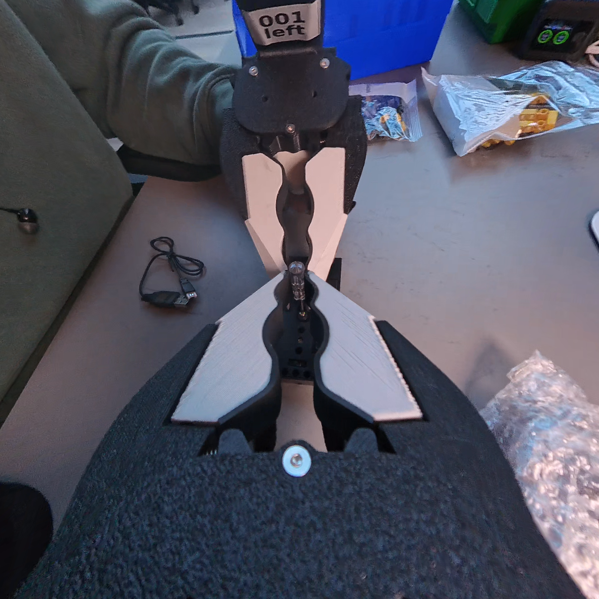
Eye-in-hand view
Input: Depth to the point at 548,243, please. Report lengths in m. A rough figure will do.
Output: 0.23 meters
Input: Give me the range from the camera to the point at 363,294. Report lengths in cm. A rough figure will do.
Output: 22 centimeters
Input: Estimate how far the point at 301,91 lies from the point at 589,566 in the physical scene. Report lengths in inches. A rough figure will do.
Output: 11 inches
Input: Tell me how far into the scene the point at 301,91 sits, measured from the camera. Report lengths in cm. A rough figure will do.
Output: 16 centimeters
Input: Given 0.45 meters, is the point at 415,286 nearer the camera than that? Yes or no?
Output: Yes
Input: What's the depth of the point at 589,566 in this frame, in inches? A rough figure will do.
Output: 4 inches
